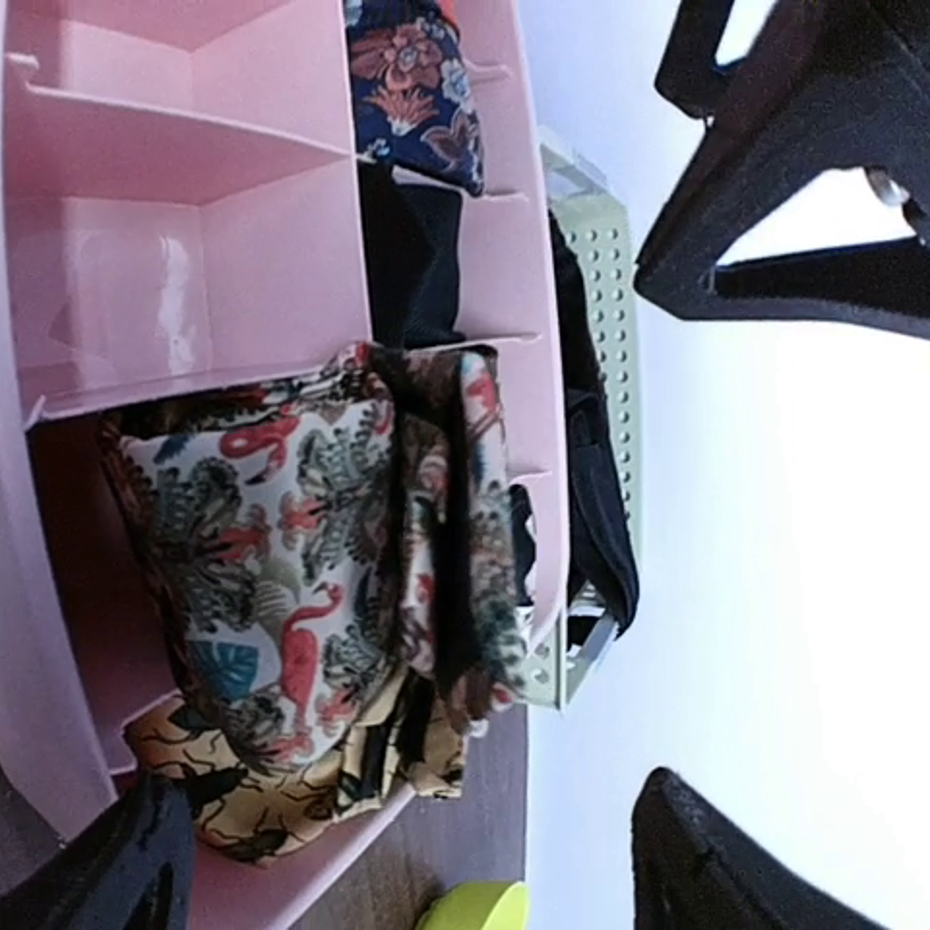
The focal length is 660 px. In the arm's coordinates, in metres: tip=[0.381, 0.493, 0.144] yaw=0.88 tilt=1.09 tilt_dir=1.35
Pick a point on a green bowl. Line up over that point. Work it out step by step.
Green bowl: at (477, 905)
Spot straight below the gripper: (253, 765)
Offset right in the picture ≈ 0.246 m
Offset up in the picture ≈ -0.227 m
Picture right, in the arm's axes = (cos(yaw), sin(yaw)) = (cos(0.88), sin(0.88)) = (0.637, 0.771)
Picture up, in the arm's axes = (-sin(yaw), cos(yaw)) = (-0.771, 0.637)
Move = offset right × picture right + offset up × picture up = 0.246 × (0.637, 0.771) + (-0.227) × (-0.771, 0.637) = (0.332, 0.045) m
Goal = tip + move = (0.381, 0.493) + (0.332, 0.045) = (0.713, 0.538) m
Distance to move = √(0.332² + 0.045²) = 0.335 m
Lined up before the move (within 0.02 m)? 0.335 ≥ 0.02, so no
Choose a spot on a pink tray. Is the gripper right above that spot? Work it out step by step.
Pink tray: at (124, 194)
Spot straight below the gripper: (253, 765)
Offset right in the picture ≈ 0.029 m (measured in the arm's xy plane; from this camera angle, the point appears left of the landing spot)
Offset up in the picture ≈ 0.137 m
Picture right, in the arm's axes = (cos(yaw), sin(yaw)) = (cos(0.88), sin(0.88)) = (0.637, 0.771)
Picture up, in the arm's axes = (-sin(yaw), cos(yaw)) = (-0.771, 0.637)
Move = offset right × picture right + offset up × picture up = 0.029 × (0.637, 0.771) + 0.137 × (-0.771, 0.637) = (-0.087, 0.110) m
Goal = tip + move = (0.381, 0.493) + (-0.087, 0.110) = (0.294, 0.603) m
Distance to move = √((-0.087)² + 0.110²) = 0.140 m
Lined up (within 0.02 m)? 0.140 ≥ 0.02, so no
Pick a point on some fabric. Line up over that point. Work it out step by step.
Fabric: at (413, 97)
Spot straight below the gripper: (253, 765)
Offset right in the picture ≈ 0.081 m
Offset up in the picture ≈ 0.168 m
Picture right, in the arm's axes = (cos(yaw), sin(yaw)) = (cos(0.88), sin(0.88)) = (0.637, 0.771)
Picture up, in the arm's axes = (-sin(yaw), cos(yaw)) = (-0.771, 0.637)
Move = offset right × picture right + offset up × picture up = 0.081 × (0.637, 0.771) + 0.168 × (-0.771, 0.637) = (-0.078, 0.169) m
Goal = tip + move = (0.381, 0.493) + (-0.078, 0.169) = (0.303, 0.662) m
Distance to move = √((-0.078)² + 0.169²) = 0.186 m
Lined up before the move (within 0.02 m)? 0.186 ≥ 0.02, so no
